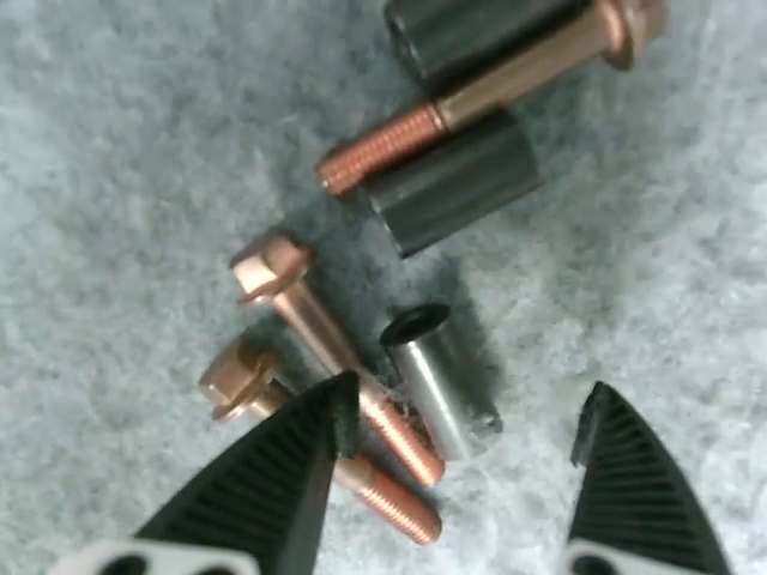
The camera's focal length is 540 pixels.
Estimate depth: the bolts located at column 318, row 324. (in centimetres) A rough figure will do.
12 cm
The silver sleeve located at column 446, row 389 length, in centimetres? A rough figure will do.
4 cm
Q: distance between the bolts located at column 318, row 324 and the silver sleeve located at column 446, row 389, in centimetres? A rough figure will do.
3 cm
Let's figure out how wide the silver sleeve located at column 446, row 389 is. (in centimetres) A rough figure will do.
2 cm
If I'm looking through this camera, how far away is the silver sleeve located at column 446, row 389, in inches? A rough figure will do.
5 in
